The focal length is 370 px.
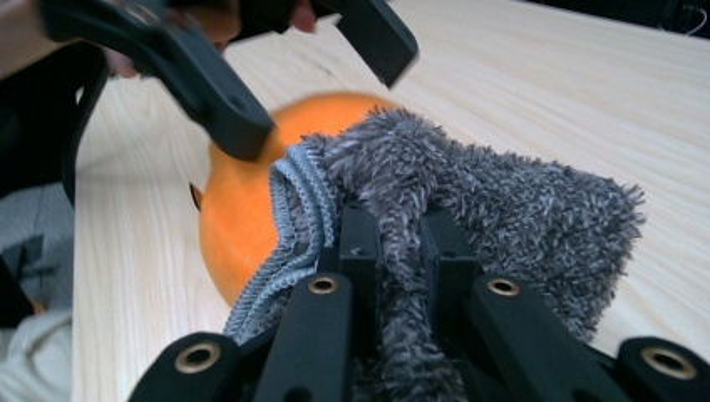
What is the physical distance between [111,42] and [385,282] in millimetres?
108

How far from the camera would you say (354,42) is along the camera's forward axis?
0.169m

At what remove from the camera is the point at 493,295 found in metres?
0.066

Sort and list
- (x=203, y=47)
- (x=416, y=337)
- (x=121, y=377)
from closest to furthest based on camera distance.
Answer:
(x=416, y=337) < (x=203, y=47) < (x=121, y=377)

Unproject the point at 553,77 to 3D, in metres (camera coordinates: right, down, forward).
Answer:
(0.194, -0.120, 0.352)

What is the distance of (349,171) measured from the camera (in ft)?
0.304

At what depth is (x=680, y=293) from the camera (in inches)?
6.91

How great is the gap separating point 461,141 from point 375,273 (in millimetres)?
237

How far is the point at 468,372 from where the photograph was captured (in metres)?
0.069

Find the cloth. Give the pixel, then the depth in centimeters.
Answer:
(468,193), 9.4 centimeters

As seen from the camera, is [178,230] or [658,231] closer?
[658,231]

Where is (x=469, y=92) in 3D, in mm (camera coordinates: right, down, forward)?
(109, -102, 345)

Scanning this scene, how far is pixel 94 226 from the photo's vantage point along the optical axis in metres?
0.257

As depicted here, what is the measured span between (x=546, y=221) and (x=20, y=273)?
158.7 centimetres

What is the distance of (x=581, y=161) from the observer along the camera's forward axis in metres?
0.255

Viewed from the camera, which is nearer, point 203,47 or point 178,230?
point 203,47

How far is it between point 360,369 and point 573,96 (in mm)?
337

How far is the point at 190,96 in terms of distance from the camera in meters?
0.109
